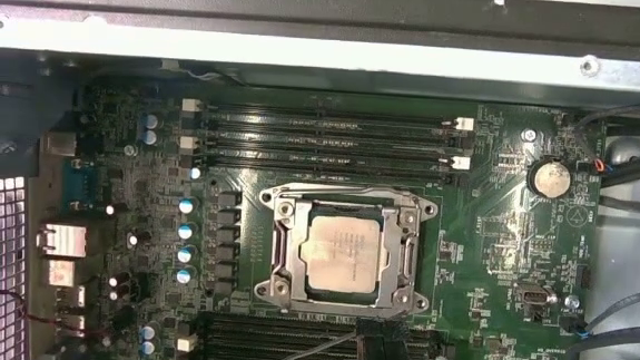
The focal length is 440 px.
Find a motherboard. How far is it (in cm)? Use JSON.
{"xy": [271, 217], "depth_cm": 26.2}
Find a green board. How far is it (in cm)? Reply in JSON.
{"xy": [498, 236], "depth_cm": 25.9}
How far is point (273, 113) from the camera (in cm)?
25.6
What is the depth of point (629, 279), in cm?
27.3
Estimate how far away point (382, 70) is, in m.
0.10
